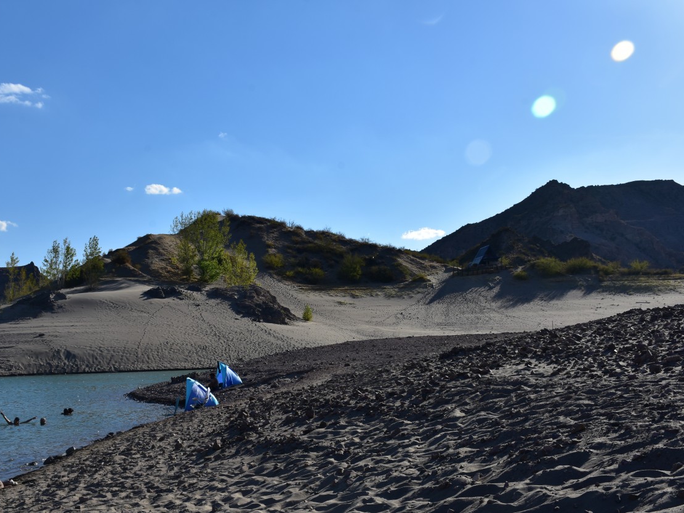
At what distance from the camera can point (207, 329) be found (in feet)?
99.7

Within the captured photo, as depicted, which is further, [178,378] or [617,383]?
[178,378]

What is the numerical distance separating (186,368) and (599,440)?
878 inches

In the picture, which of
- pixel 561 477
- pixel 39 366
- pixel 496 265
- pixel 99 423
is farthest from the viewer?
pixel 496 265

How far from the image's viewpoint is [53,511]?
6.95 m

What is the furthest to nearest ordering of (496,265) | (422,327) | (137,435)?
(496,265) → (422,327) → (137,435)

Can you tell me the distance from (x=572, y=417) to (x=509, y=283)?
45.1m

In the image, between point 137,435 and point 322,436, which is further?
point 137,435

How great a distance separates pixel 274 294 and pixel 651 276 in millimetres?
33906

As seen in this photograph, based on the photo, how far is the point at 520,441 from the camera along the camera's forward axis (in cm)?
605

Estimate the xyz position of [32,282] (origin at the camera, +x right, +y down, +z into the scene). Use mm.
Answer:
(-27440, 2355, 47279)

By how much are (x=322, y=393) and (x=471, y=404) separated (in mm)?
4545

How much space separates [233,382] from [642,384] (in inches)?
517

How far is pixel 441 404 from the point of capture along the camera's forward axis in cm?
838

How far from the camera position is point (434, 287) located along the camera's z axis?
52219 mm

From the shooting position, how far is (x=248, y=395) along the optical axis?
15148mm

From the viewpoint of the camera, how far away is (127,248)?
5562cm

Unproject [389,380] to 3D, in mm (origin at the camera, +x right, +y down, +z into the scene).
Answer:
(991, 2613, 11424)

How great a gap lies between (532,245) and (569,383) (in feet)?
233

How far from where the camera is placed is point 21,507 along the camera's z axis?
24.1 ft

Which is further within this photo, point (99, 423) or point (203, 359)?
point (203, 359)

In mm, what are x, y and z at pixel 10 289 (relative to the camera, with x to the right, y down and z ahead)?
(-27822, 2750, 44767)

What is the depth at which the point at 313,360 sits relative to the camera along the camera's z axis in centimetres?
2143
